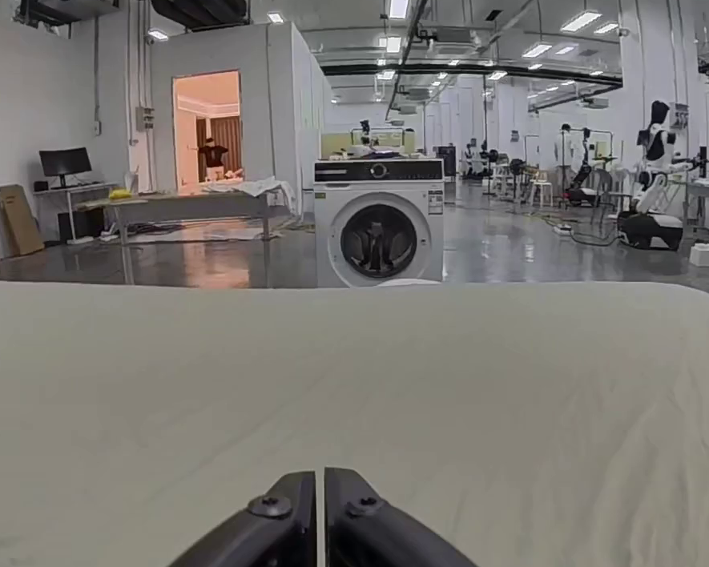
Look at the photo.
depth of the spot at pixel column 595, row 144 = 6.83m.
sensor-to-spot at pixel column 65, row 504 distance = 0.31m.
the spot at pixel column 371, row 120 camera range = 7.62m.
the spot at pixel column 618, row 544 distance from the spot at pixel column 65, row 504 = 0.45m.
the spot at pixel column 371, row 120–the spot at pixel column 502, row 46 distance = 2.95m.
the spot at pixel column 502, row 46 camera range = 7.48m.
line length the spot at pixel column 524, row 511 to the spot at pixel column 163, row 201 = 1.94m.
the spot at pixel column 163, row 201 distance from lens = 1.89m.
